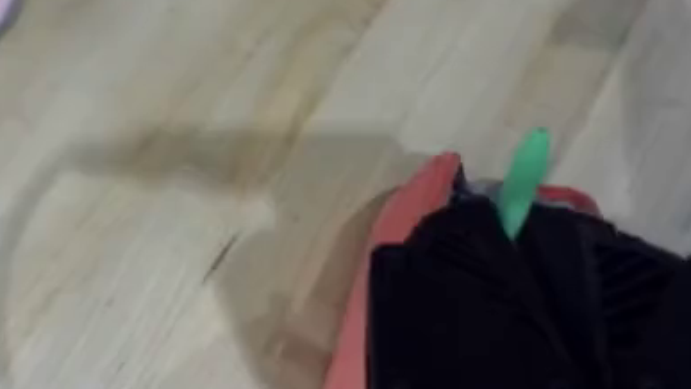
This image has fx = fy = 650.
In this picture, how far from the camera is the green pen @ <522, 181>? Answer in inches.
7.2 inches

What's the extra depth of the spot at <268, 120> beyond the spot at <409, 286>? Answer in inches.
8.1 inches

What is the depth value of the spot at <340, 136>? Answer in inches.
14.2 inches

